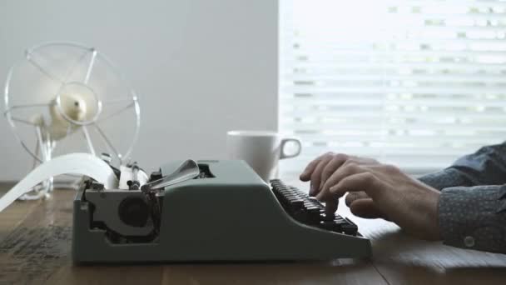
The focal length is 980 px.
What's the range from the camera to the vintage typewriter located at (207, 221)? [m]
approx. 1.03 m

Measure the desk fan located at (69, 106) to the vintage typewriter located at (207, 221), straight line. [m]
approx. 0.64 m

Length of the white ceramic mug located at (260, 150)? [m]
approx. 0.11 m

Camera-wise, the white ceramic mug located at (260, 150) or the typewriter keyboard located at (310, 209), which is closer?
the typewriter keyboard

